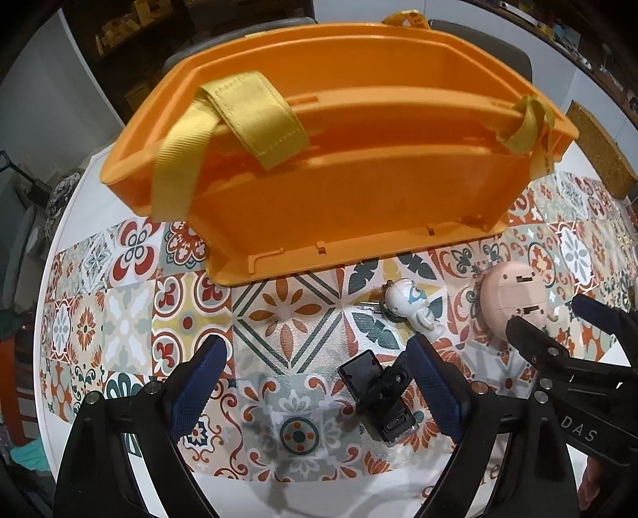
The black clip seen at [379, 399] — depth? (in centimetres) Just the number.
12.3
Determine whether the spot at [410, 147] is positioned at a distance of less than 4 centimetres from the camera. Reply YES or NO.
NO
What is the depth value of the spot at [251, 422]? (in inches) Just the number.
6.4
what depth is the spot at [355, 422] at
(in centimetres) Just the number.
15.6
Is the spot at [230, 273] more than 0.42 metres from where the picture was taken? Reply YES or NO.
NO
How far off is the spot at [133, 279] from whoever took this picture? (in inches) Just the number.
8.7
